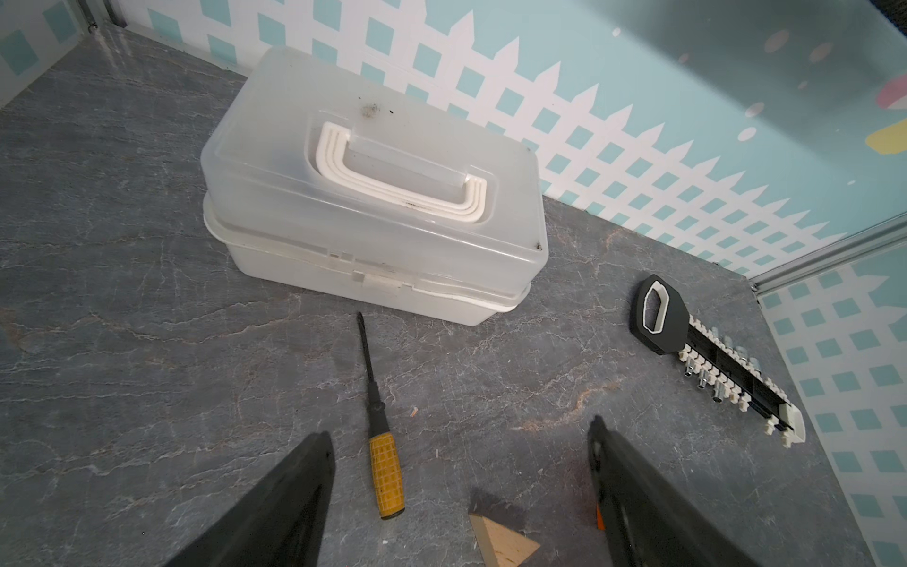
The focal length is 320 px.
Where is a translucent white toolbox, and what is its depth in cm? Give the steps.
Position in the image: (370, 199)
Edges: (210, 137), (539, 270)
Size in pixels = sqrt((539 - 210)**2 + (270 - 137)**2) = 355 px
Real size ~ 24.0 cm
Distance from the camera = focal length * real size / size in pixels = 320 * 24.0 / 355 = 21.6 cm
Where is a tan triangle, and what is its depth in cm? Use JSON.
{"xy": [505, 548], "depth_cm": 25.0}
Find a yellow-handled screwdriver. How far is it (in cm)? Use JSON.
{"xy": [385, 461], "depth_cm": 25.0}
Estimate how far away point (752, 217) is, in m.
0.591
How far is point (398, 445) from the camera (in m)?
0.278
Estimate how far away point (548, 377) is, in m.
0.372
